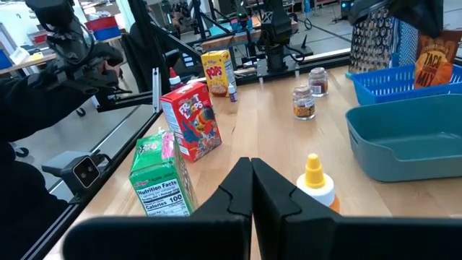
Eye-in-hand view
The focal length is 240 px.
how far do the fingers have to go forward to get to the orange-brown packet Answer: 27.9 centimetres
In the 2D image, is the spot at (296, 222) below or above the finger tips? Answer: below
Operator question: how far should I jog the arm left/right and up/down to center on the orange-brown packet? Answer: right 30.4 centimetres, then up 4.3 centimetres
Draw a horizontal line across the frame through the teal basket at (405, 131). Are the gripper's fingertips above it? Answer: no
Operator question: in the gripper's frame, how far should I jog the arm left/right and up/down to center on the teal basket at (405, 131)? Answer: right 24.0 centimetres, then down 6.4 centimetres
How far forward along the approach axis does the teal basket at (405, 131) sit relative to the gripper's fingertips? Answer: 21.6 centimetres
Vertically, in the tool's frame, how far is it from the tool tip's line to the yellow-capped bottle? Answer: down 4.2 centimetres
